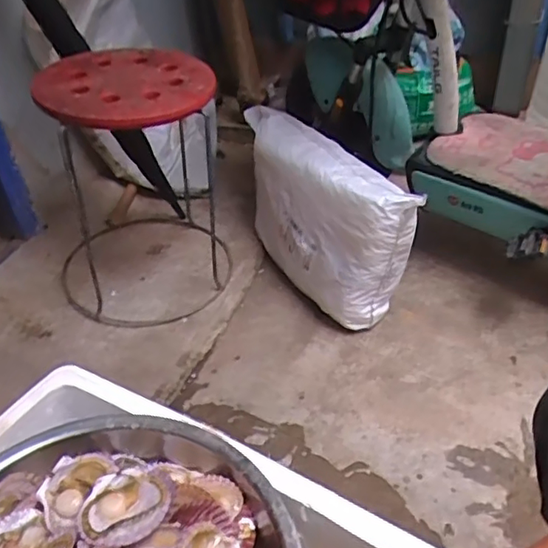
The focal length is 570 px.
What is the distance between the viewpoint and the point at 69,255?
1.322 meters

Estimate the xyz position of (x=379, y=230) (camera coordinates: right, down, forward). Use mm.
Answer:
(190, -79, 1016)

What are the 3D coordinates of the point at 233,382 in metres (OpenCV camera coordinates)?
(-0.076, 0.205, 1.068)

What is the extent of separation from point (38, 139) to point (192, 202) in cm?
39.7

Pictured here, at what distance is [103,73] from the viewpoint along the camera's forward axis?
1038mm

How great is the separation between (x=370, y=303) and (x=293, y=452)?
13.14 inches

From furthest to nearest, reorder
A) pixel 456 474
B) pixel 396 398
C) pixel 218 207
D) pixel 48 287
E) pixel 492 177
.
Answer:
pixel 218 207 > pixel 48 287 > pixel 492 177 > pixel 396 398 > pixel 456 474

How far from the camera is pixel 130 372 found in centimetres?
107.8

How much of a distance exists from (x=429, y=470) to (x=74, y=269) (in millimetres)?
861

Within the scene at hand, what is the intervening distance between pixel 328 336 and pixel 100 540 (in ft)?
2.401

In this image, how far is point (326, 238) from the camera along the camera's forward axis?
111.7cm

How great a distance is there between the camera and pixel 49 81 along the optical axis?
1019 millimetres

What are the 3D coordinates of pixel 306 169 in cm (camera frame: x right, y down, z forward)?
(6.7, -21.4, 115.8)

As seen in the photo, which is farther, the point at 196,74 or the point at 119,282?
the point at 119,282

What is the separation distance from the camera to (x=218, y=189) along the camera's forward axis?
1.520m

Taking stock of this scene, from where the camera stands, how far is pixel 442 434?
0.948m

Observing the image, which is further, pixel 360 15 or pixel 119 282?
pixel 119 282

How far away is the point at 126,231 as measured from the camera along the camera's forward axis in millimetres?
1414

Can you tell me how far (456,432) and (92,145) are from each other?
1133 millimetres

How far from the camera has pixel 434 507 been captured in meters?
0.854

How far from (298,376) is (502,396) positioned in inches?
14.46

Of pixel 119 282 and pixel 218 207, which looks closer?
pixel 119 282

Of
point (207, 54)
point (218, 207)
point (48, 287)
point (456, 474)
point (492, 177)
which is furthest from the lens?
point (207, 54)
